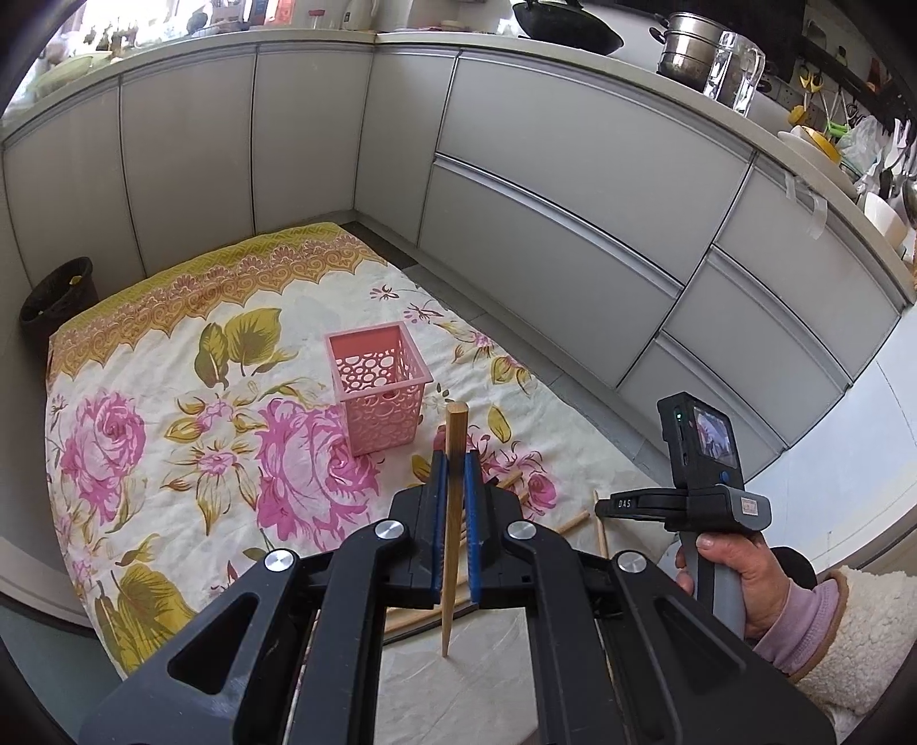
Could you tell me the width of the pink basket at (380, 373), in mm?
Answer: That'd be about 79 mm.
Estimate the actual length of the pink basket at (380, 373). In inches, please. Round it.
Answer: I'd put the pink basket at (380, 373) at 5 in.
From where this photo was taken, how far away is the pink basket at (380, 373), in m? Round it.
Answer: About 0.36 m.
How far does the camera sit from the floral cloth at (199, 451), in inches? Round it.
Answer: 11 in or so.
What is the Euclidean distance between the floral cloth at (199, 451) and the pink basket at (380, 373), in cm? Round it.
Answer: Roughly 22 cm in a straight line.
